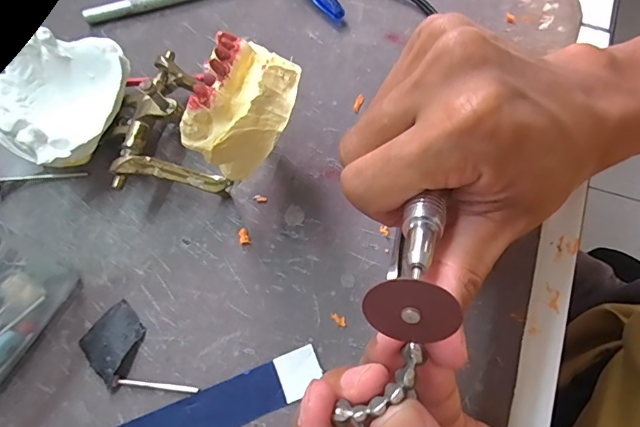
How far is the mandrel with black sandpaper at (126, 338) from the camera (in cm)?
20.5
